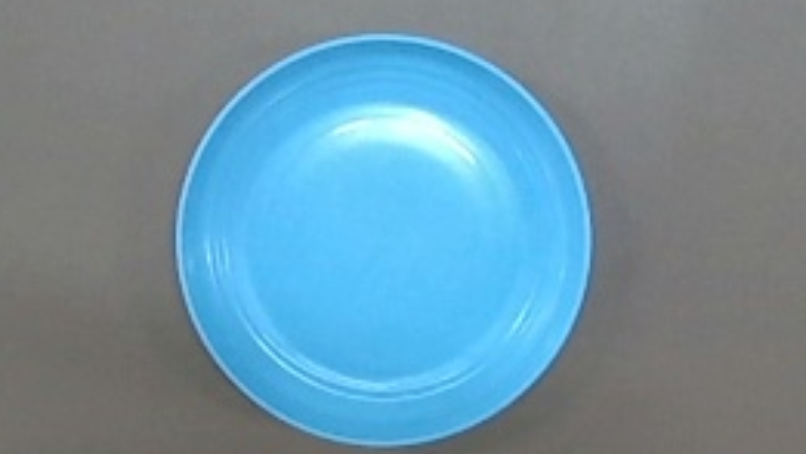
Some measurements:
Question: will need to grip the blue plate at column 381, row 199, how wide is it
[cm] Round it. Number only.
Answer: 20

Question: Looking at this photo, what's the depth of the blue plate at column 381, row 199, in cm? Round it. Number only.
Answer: 58

